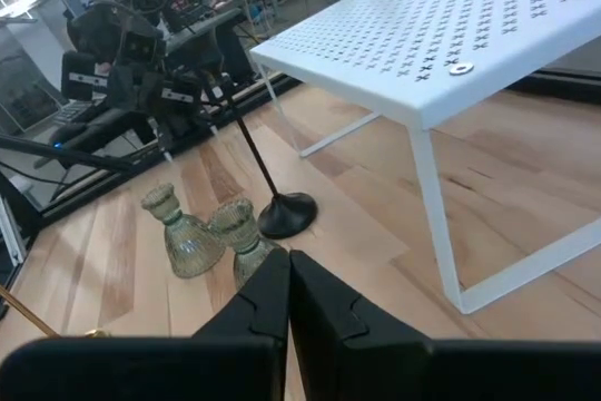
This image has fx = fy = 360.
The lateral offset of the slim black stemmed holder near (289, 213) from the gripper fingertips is 2.7 cm to the right.
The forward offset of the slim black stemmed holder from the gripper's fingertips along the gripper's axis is 25.9 cm.
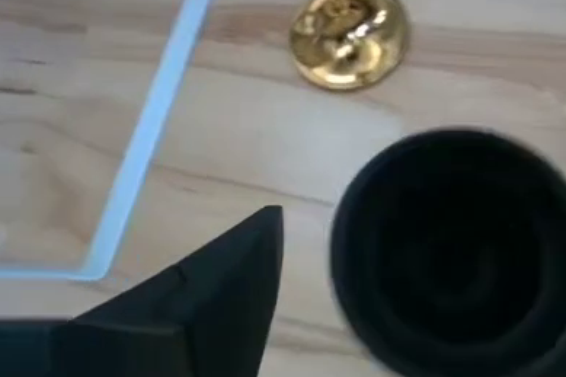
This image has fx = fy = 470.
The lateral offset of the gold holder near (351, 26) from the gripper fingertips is 0.8 cm to the left.
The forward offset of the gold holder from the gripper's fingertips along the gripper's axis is 16.5 cm.
